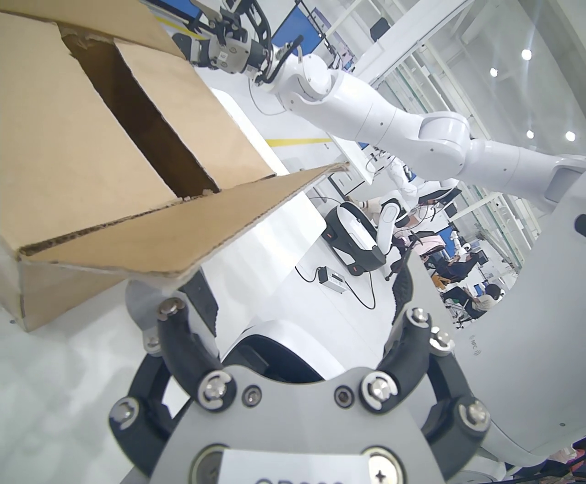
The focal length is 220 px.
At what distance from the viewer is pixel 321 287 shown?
1.659m

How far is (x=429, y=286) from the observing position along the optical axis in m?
0.096

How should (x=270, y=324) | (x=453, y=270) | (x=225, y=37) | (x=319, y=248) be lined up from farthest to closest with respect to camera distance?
(x=453, y=270) > (x=319, y=248) > (x=270, y=324) > (x=225, y=37)

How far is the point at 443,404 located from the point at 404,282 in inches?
1.94

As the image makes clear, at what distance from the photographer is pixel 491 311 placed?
0.356m

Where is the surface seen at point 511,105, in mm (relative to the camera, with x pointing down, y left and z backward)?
(-3278, -5088, -4715)

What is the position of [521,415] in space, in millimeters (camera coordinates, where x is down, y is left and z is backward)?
(233, -298, -252)

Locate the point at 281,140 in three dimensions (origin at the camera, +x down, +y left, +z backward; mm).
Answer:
(-1241, 207, -2656)

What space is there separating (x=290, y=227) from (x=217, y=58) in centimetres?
40.3

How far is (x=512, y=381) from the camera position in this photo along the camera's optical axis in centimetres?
26.9

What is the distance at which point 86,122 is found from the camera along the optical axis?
6.56 inches

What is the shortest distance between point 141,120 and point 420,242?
2701mm

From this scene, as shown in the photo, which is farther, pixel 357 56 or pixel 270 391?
pixel 357 56

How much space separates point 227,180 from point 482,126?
7720mm

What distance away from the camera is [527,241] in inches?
204.22

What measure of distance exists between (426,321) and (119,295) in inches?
12.74

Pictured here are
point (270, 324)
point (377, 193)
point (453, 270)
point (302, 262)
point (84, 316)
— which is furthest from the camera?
point (453, 270)

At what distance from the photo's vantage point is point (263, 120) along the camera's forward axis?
2.593m

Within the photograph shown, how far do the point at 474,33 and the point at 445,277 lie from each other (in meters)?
5.881

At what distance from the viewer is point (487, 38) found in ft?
15.001

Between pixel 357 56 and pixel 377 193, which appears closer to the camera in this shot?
pixel 377 193

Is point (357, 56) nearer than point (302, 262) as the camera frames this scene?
No

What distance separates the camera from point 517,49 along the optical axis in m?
3.942
